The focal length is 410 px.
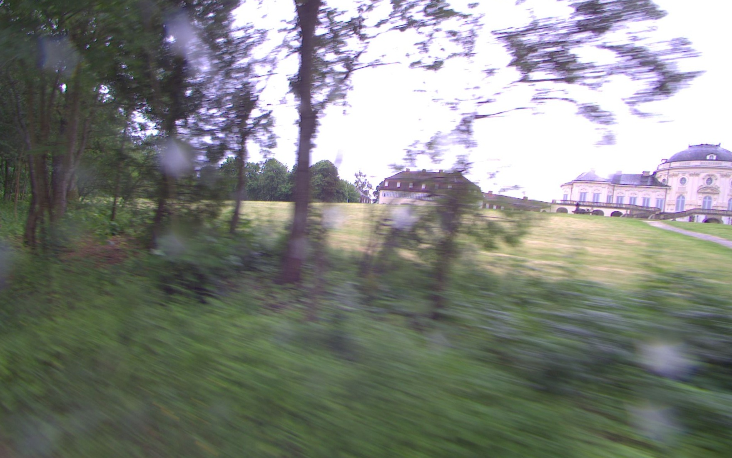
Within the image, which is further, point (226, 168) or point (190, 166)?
point (226, 168)

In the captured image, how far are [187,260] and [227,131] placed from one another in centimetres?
415

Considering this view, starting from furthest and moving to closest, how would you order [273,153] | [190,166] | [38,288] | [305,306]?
[273,153]
[190,166]
[38,288]
[305,306]

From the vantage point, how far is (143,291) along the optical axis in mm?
4999

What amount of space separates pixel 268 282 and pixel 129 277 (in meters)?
2.01

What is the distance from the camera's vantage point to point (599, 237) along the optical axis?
19.6 m

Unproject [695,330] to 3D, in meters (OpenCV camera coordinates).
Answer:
(2.96, 0.88, 3.71)

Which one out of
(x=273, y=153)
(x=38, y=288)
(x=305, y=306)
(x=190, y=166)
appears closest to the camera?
(x=305, y=306)

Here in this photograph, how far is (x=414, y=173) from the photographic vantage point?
7124 millimetres

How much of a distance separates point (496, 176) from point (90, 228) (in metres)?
9.70

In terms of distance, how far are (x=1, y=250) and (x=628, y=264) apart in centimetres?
1478

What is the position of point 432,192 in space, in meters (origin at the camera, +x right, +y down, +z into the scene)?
(1.01, -0.54, 6.31)

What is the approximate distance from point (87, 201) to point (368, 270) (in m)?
13.7

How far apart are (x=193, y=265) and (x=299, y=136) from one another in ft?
7.49

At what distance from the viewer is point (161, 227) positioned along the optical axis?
810 cm

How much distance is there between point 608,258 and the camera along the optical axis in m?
12.8

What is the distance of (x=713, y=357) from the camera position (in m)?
3.59

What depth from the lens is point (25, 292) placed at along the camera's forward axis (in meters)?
5.63

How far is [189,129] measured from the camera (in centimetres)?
771

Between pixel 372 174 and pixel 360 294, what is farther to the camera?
pixel 372 174

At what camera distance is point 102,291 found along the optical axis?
5321 millimetres

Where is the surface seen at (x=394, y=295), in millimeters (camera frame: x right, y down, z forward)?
(370, 850, 5443)

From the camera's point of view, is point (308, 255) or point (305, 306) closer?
point (305, 306)
